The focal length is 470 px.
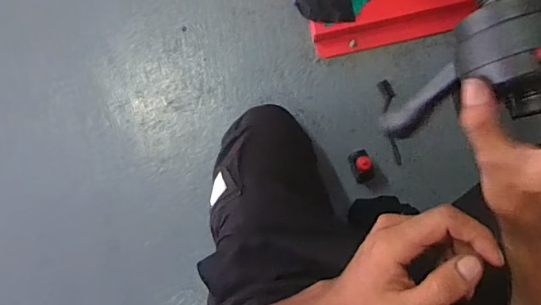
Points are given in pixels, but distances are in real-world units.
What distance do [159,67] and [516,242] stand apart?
0.814 meters

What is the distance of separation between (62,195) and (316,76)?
60.0 centimetres

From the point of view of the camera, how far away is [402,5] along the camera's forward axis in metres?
0.906

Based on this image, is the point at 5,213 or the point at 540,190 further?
the point at 5,213

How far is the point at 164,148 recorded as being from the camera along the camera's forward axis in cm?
100.1

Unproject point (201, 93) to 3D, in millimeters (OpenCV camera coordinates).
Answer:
(-149, -127, 1011)

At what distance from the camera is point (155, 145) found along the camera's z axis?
1.001 meters

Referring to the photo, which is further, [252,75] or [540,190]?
[252,75]

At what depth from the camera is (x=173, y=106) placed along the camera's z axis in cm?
101.1

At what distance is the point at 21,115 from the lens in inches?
40.42

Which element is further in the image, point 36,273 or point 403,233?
point 36,273

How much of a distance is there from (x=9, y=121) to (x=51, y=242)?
28.0cm

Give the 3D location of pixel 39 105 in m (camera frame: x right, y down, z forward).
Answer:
(-0.503, -0.103, 1.024)

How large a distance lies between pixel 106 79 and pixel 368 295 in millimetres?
820

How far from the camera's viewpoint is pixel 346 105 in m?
0.970

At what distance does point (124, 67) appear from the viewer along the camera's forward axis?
1.011m

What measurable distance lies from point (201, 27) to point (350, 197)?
48.1 centimetres

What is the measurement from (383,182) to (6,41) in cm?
89.0

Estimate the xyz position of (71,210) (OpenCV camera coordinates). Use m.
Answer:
(-0.425, 0.123, 1.006)

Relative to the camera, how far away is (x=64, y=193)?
1010 mm

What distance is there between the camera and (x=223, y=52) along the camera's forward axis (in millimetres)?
1011
